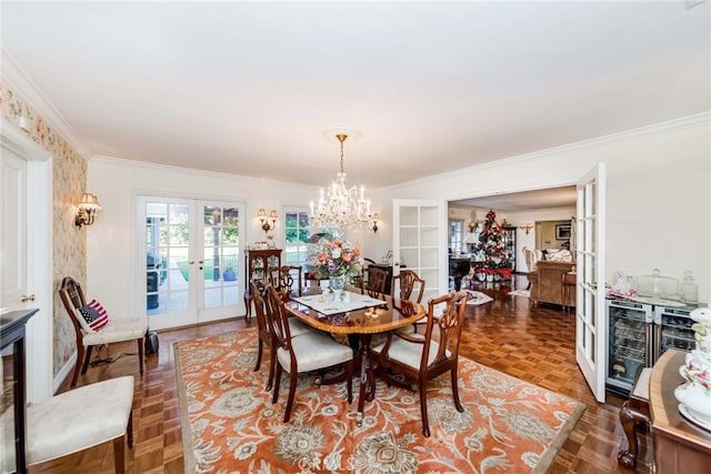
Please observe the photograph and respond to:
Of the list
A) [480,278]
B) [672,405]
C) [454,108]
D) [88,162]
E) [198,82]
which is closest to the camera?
[672,405]

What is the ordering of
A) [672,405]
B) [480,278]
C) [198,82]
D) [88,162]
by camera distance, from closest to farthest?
[672,405] → [198,82] → [88,162] → [480,278]

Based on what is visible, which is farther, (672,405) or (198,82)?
(198,82)

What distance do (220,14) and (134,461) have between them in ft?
8.28

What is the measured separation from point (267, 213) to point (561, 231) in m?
9.52

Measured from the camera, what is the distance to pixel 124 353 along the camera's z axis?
10.8ft

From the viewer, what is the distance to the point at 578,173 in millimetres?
3160

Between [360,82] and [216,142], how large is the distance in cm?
196

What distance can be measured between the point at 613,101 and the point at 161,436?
161 inches

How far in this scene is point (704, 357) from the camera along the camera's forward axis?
3.26ft

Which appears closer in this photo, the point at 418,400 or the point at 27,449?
the point at 27,449

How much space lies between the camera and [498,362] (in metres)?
3.05

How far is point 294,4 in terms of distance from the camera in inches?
49.6

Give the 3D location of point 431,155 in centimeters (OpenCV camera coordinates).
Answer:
(96, -102, 360)

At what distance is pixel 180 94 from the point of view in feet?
6.81

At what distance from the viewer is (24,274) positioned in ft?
7.30

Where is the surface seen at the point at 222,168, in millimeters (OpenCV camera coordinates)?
(-1944, -1009, 4188)

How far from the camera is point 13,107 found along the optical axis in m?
1.87

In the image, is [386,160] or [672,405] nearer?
[672,405]

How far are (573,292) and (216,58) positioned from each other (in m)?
6.05

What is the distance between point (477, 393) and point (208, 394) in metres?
2.30

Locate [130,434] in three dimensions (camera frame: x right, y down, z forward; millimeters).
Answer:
(-1452, 1276, 1846)

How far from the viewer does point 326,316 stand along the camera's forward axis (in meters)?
2.35
